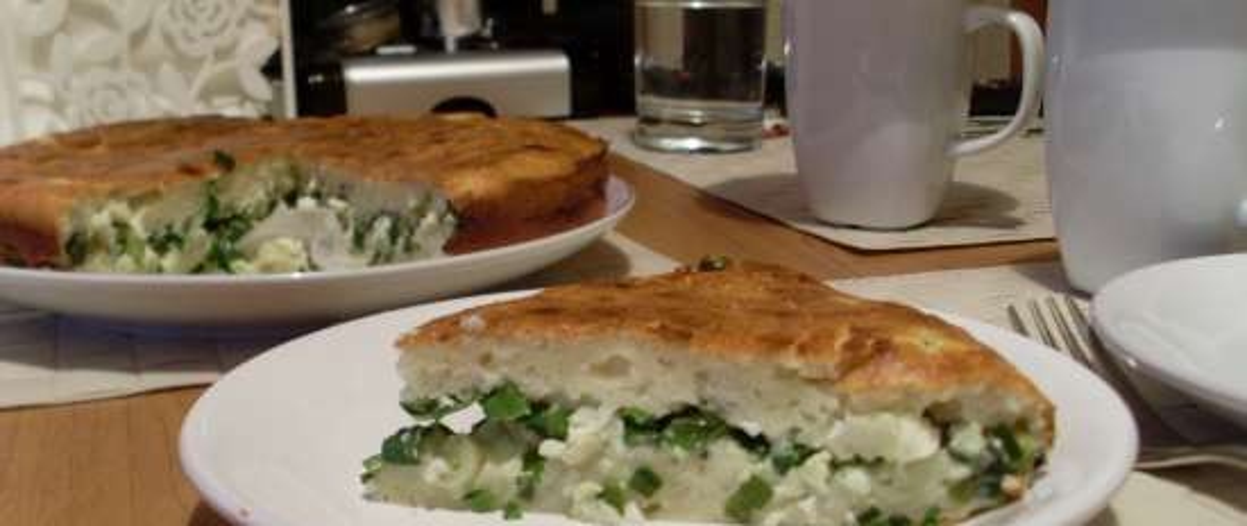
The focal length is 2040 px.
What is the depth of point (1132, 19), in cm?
51.1
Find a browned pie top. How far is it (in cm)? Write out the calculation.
Pixel: (753, 329)
Endpoints: (409, 334), (1044, 397)
Size in the image = √((1044 - 409)² + (397 - 334)²) = 638 px
Physical size ≈ 13.0 cm
Distance = focal length × physical size / size in the image = 2040 × 13.0 / 638 = 41.6 cm
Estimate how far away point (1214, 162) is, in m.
0.518
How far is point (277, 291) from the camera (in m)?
0.488
